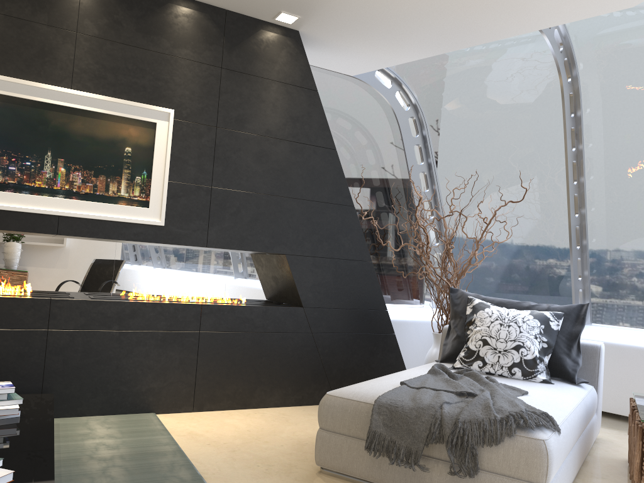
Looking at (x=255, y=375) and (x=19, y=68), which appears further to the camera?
(x=255, y=375)

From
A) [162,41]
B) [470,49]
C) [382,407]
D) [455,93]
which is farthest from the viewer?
[455,93]

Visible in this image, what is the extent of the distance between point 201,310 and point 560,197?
11.3 ft

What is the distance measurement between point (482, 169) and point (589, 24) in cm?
166

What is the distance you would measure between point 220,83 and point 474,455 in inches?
117

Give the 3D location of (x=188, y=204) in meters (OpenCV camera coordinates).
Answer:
(-0.94, -0.26, 3.91)

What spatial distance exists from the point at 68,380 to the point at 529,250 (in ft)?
13.9

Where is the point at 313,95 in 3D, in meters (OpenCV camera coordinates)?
(-0.07, -1.15, 4.39)

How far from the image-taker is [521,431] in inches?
96.4

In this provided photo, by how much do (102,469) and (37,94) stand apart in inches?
89.0

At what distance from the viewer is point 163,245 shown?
4194 millimetres

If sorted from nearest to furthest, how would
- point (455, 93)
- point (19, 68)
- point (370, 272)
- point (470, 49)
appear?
point (19, 68)
point (370, 272)
point (470, 49)
point (455, 93)

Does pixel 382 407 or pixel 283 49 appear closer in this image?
pixel 382 407

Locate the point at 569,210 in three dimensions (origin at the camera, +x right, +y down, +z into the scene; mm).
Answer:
(2177, -274, 4907)

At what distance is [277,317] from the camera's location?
13.9 ft

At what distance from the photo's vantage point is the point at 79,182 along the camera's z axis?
3.57 meters

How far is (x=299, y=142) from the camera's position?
14.2 feet

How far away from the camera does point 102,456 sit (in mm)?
2903

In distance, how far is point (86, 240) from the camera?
155 inches

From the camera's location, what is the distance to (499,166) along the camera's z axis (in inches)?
219

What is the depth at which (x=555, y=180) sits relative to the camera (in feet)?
17.1

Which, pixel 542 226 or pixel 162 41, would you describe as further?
pixel 542 226

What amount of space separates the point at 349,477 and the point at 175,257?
85.3 inches
